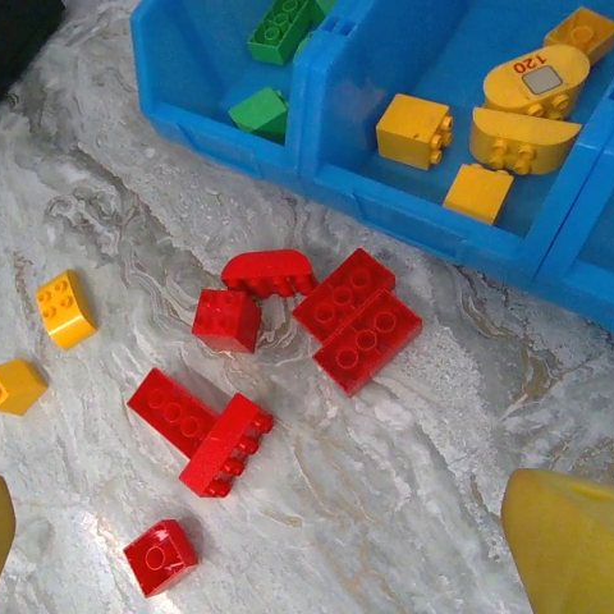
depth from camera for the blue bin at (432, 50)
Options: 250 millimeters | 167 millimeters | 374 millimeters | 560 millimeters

374 millimeters

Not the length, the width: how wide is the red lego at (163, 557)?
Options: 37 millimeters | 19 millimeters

37 millimeters

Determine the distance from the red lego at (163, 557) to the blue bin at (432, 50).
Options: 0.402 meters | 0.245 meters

0.402 meters

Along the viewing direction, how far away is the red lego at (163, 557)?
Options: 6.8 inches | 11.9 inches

11.9 inches

